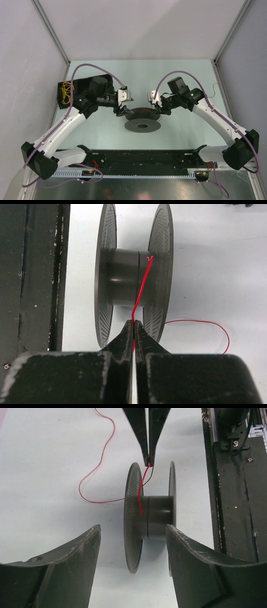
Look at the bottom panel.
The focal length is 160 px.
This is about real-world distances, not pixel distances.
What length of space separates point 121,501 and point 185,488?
0.169m

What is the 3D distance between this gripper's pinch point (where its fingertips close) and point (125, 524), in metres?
0.080

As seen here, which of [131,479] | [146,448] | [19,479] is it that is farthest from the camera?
[19,479]

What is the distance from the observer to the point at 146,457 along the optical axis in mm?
219

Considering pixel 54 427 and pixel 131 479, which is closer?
pixel 131 479

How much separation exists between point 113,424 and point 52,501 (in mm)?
305

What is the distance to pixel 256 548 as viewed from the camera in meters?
0.346

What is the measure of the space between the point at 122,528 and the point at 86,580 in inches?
12.07

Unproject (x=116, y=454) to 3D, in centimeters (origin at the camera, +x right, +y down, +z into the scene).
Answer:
(-5.4, -16.3, 48.1)

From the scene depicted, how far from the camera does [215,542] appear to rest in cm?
36.9

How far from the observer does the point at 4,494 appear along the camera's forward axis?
0.506 m

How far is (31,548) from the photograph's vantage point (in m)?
0.434

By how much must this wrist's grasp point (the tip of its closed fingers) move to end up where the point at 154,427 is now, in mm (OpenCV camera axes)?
(24, -107, 27)

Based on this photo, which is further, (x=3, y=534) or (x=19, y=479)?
(x=19, y=479)

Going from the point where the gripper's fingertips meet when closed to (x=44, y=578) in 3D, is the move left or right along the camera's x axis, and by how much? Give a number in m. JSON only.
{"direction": "left", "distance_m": 0.031}

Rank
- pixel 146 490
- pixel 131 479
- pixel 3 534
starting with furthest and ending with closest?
pixel 3 534
pixel 146 490
pixel 131 479

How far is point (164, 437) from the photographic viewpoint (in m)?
0.471

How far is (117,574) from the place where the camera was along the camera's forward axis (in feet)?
1.248

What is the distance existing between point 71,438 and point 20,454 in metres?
0.184

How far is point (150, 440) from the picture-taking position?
194 millimetres

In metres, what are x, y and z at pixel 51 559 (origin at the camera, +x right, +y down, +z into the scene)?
(-0.038, 0.023, 0.073)

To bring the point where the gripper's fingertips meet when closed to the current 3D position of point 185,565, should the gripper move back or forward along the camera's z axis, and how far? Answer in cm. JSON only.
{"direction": "back", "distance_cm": 5.6}

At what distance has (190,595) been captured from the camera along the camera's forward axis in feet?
0.278

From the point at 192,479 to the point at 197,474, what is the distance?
0.056 feet

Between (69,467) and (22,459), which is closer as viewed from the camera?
(69,467)

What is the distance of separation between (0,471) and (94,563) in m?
0.608

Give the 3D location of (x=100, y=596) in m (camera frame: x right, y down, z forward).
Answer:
(-0.079, 0.202, 0.372)
